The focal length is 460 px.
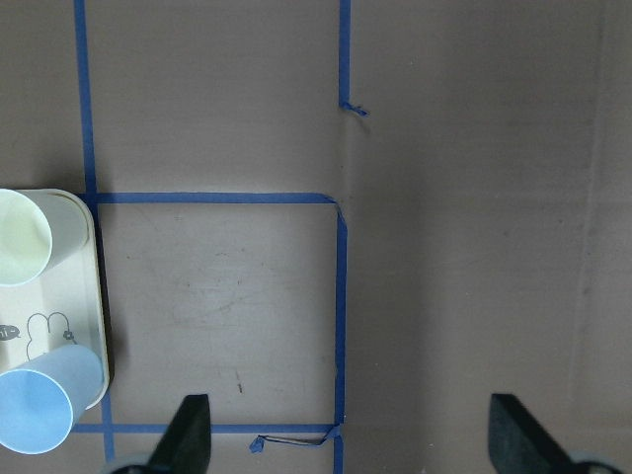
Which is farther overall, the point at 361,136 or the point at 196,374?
the point at 196,374

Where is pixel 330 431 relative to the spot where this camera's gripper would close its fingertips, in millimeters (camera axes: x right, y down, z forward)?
(0, 144, 319)

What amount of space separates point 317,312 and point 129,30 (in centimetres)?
31.7

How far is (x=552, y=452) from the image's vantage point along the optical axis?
0.11 meters

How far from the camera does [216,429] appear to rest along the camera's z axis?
1.570ft

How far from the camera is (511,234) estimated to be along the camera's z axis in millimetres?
448

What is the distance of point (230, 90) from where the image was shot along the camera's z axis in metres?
0.42

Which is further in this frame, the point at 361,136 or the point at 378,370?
the point at 378,370

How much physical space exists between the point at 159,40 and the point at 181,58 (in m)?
0.03

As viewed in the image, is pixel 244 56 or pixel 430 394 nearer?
pixel 244 56

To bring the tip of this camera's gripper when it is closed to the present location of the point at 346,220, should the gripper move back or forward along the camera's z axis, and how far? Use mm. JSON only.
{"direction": "forward", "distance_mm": 284}

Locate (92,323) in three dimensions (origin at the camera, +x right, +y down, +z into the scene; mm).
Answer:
(-226, 85, 458)

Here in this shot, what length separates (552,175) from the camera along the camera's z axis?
0.44 meters

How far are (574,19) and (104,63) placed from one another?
0.43 m

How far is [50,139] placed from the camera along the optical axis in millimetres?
430

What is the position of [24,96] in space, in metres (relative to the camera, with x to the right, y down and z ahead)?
(-0.273, -0.133, 0.424)

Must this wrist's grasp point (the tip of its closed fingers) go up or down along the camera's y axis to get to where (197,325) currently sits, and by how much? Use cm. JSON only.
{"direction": "down", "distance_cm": 3.0}

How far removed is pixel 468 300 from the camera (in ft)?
1.50

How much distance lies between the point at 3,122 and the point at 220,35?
0.723ft

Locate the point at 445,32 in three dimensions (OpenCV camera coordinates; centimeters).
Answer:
(11.6, -18.9, 41.8)

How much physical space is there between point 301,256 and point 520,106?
0.25 meters

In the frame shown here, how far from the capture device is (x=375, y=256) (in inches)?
17.73

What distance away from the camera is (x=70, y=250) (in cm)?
40.7

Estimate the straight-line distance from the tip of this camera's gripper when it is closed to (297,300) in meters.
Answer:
0.30

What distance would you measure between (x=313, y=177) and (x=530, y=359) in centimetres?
29.0
